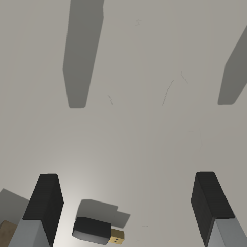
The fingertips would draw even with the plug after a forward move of 0.017 meters.
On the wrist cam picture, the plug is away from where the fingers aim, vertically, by 0.067 meters down.
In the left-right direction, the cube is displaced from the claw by 0.094 meters to the left.
